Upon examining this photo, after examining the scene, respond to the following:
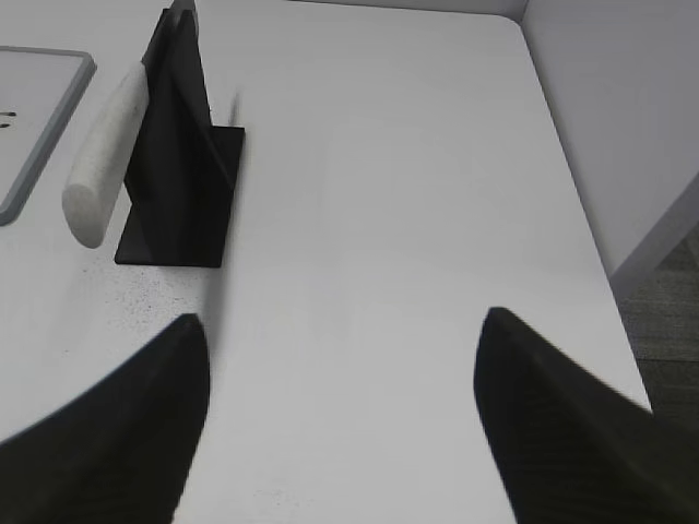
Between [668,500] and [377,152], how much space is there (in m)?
0.450

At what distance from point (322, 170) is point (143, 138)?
18.7cm

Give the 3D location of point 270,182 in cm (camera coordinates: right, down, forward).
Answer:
(-7.1, -5.1, 46.5)

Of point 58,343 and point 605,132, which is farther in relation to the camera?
point 605,132

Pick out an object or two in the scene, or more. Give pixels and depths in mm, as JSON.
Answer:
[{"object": "handle", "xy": [101, 168], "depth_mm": 264}, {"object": "stand", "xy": [180, 164], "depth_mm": 388}]

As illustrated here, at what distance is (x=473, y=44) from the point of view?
24.19 inches

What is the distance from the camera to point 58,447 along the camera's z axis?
2.76 inches

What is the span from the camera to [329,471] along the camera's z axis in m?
0.325

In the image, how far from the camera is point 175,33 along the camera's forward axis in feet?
1.243

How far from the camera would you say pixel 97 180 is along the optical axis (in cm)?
25.9

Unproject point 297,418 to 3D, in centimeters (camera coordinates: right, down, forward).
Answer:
(-3.5, 11.3, 34.3)

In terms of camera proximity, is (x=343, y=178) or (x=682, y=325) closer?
(x=343, y=178)

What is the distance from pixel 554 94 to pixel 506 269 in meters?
0.238

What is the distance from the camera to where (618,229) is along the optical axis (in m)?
0.432

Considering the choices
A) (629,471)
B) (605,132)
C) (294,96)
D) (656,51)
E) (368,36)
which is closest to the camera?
(629,471)

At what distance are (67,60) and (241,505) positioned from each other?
0.459 metres

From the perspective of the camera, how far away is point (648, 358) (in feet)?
3.653

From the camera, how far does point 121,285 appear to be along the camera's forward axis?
1.292 ft
